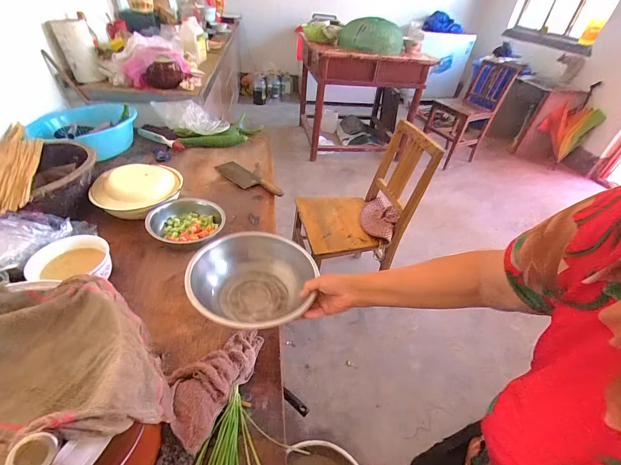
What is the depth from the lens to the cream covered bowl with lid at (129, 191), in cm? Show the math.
Edges: (89, 188), (179, 193)
Physical size parallel to the image plane ≈ 26.9 cm
Size in the image = √((179 − 89)² + (193 − 188)²) = 90 px
Focal length ≈ 300 px
Depth = focal length × physical size ÷ size in the image = 300 × 26.9 ÷ 90 = 89.7 cm
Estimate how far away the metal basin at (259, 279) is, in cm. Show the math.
Edges: (184, 274), (319, 274)
Physical size parallel to the image plane ≈ 25.9 cm
Size in the image = 319 − 184 = 135 px
Depth = focal length × physical size ÷ size in the image = 300 × 25.9 ÷ 135 = 57.6 cm
